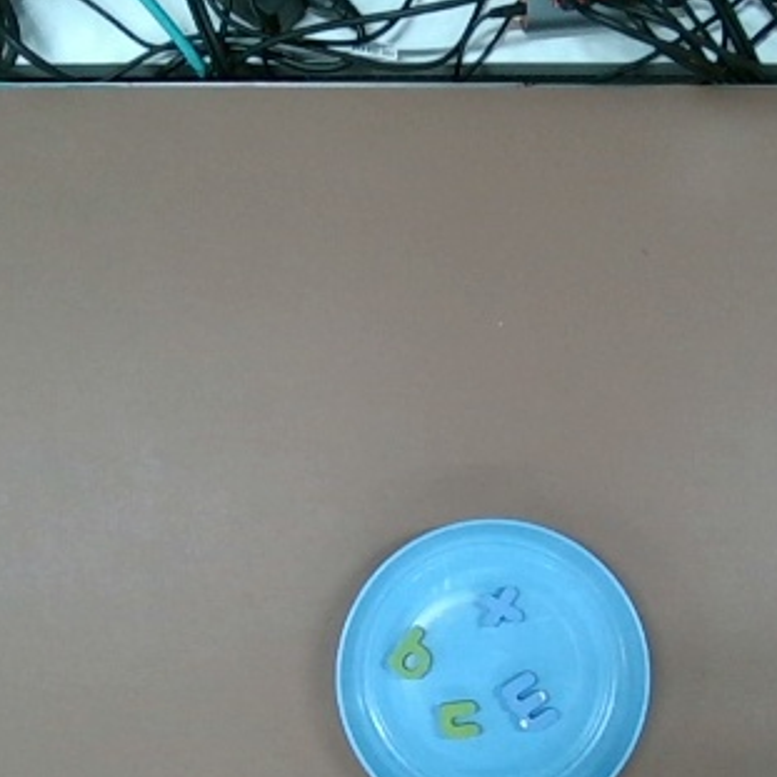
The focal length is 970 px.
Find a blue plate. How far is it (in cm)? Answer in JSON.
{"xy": [493, 683], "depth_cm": 63.4}
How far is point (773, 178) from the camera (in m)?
0.67
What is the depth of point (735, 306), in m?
0.66
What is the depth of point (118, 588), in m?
0.64
